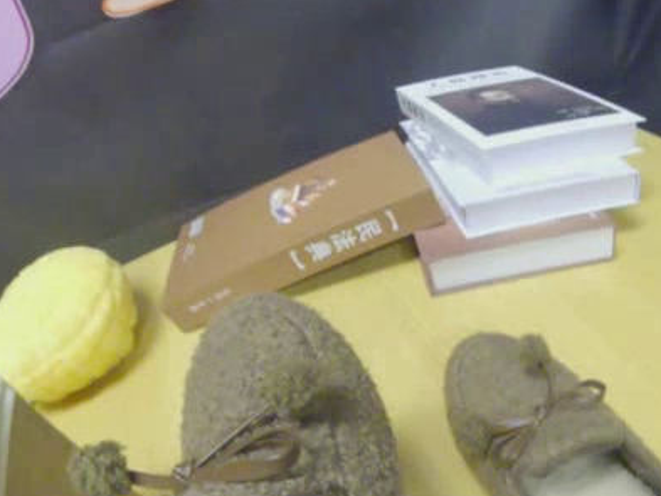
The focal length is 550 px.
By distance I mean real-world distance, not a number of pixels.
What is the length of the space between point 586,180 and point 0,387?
1.489 feet

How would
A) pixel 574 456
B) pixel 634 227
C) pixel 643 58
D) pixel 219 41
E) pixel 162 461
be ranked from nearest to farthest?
1. pixel 574 456
2. pixel 162 461
3. pixel 634 227
4. pixel 219 41
5. pixel 643 58

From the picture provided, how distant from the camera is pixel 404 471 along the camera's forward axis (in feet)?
1.056

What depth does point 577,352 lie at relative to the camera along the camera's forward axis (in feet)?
1.194

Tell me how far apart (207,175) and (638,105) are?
2.656 ft

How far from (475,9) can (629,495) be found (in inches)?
33.58

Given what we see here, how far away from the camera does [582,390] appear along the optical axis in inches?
9.53

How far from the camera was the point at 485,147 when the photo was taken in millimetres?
455

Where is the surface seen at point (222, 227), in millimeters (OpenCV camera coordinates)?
(-116, -29, 593)

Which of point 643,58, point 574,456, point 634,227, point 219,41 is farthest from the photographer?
point 643,58

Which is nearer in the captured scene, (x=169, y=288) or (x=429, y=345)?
(x=429, y=345)

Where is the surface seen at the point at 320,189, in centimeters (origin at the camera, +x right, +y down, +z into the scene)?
(-1.2, -7.0, 56.7)

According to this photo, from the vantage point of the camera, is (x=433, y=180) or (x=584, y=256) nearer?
(x=584, y=256)

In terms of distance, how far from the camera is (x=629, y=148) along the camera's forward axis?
46.4 cm

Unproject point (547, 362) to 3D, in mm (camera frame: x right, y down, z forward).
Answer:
(115, 66, 269)

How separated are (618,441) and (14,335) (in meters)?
0.481

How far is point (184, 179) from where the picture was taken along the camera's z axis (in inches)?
34.63

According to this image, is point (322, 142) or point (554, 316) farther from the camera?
point (322, 142)

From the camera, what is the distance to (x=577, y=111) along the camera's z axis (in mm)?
497

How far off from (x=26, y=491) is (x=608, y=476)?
0.271 metres

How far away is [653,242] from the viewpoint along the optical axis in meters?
0.444

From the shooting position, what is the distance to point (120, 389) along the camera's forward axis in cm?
48.2

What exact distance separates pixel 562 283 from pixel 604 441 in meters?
0.241
